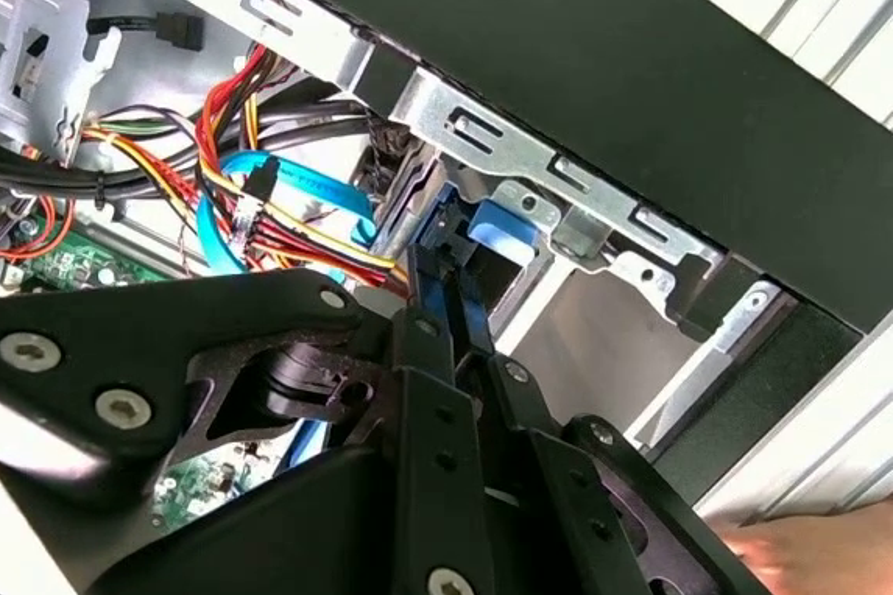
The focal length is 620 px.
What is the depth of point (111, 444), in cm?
6.6
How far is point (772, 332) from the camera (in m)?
0.15
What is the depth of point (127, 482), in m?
0.07
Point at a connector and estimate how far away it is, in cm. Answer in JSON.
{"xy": [181, 30], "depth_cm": 27.0}
